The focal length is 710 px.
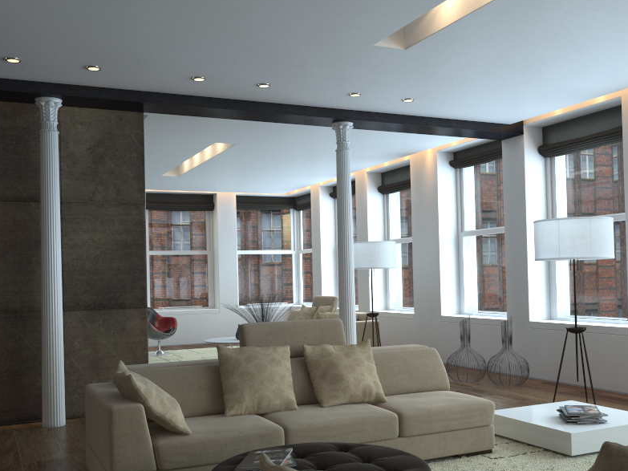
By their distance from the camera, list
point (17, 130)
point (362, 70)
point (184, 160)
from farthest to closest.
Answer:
point (184, 160), point (17, 130), point (362, 70)

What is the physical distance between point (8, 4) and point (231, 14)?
54.4 inches

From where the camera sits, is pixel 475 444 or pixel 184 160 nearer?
pixel 475 444

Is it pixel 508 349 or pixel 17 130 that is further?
pixel 508 349

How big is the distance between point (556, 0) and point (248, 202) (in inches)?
421

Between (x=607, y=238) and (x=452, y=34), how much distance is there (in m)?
2.40

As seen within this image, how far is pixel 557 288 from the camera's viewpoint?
27.6 ft

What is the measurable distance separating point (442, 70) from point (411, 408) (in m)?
3.00

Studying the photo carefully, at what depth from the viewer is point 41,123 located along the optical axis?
6391mm

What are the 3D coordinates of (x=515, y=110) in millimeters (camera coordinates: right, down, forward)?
(2166, -1344, 7682)

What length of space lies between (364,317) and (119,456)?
282 inches

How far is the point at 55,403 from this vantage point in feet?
20.4

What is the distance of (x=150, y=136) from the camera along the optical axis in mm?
8653

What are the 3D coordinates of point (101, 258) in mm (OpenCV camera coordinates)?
(-2011, 222, 6755)

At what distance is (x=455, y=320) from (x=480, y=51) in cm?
482

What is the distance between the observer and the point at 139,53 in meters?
5.52

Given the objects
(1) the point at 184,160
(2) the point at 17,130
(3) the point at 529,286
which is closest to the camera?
(2) the point at 17,130

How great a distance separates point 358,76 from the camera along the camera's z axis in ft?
20.6

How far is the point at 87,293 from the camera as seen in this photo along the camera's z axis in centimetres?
668

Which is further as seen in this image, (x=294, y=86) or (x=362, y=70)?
(x=294, y=86)

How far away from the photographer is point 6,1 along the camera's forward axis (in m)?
4.47

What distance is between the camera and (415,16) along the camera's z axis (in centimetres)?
486

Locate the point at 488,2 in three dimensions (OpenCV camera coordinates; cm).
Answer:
(113, -150, 465)
